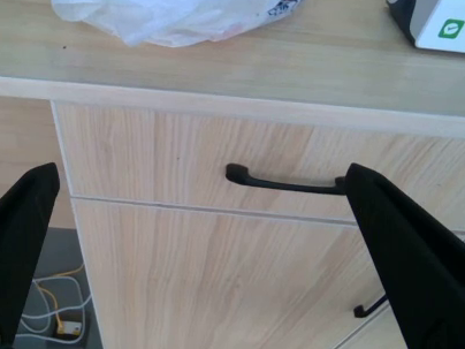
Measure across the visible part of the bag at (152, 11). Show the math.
Physical size ≈ 20.7 cm
Endpoints: (54, 11), (291, 11)
Size in pixels = 291 - 54 = 237 px
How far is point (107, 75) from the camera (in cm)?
30.2
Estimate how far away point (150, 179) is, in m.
0.379
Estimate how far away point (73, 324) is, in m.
1.101
